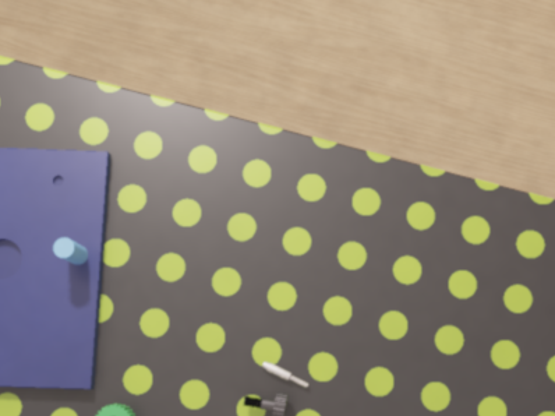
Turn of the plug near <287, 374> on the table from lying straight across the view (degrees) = 27
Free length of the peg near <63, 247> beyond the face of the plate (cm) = 4
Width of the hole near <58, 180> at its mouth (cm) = 1
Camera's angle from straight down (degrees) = 13
